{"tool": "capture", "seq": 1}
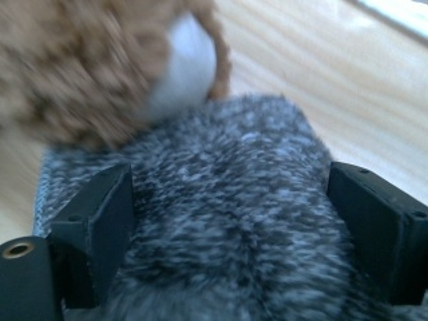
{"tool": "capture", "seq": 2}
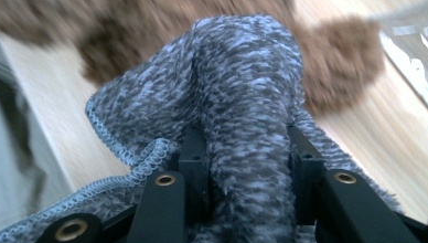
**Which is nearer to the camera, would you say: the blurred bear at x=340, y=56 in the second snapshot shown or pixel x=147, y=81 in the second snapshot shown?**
Pixel x=147, y=81 in the second snapshot shown

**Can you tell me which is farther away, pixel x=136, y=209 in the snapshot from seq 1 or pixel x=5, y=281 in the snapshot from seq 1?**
Pixel x=136, y=209 in the snapshot from seq 1

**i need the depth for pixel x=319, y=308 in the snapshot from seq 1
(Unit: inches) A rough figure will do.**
Roughly 3 inches

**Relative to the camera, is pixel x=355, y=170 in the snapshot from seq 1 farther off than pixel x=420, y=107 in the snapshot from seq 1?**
No

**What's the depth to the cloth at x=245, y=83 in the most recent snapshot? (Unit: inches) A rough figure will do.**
Roughly 3 inches

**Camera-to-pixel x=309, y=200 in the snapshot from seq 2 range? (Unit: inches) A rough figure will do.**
Roughly 3 inches

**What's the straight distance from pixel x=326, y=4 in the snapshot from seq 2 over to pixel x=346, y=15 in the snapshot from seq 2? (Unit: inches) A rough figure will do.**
Roughly 1 inch

